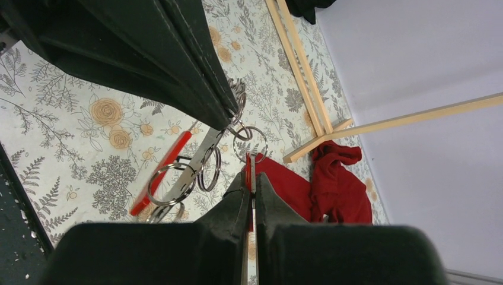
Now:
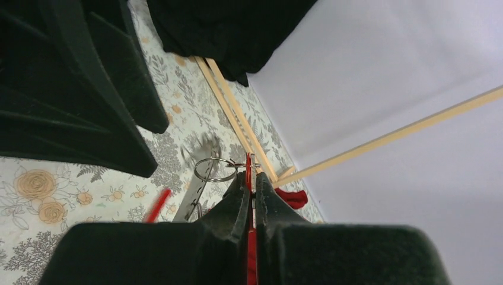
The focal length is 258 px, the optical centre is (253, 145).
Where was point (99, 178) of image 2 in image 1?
[159, 111]
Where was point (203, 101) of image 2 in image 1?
[264, 38]
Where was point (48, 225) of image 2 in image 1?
[117, 150]
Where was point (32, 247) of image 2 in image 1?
[105, 167]
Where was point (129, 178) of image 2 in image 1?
[185, 114]
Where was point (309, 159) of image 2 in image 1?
[371, 113]
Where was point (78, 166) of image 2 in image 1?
[141, 98]
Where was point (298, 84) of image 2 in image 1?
[375, 25]
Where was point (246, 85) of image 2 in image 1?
[313, 22]
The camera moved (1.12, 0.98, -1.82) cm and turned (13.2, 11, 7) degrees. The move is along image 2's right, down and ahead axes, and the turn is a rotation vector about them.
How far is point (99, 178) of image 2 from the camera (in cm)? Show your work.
In image 1: (159, 111)
Lens distortion: small
Without the rotation = (159, 111) rotated by (-13.2, -11, -7) degrees = (98, 187)
Parallax in y = 187 − 178 = 9 px, too small to triangulate
Depth by eye ≈ 37.9 cm
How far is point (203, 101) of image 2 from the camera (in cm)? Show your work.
In image 1: (264, 38)
Lens distortion: small
Without the rotation = (264, 38) rotated by (-13.2, -11, -7) degrees = (206, 104)
Parallax in x = 206 − 203 = 3 px, too small to triangulate
Depth by eye ≈ 61.1 cm
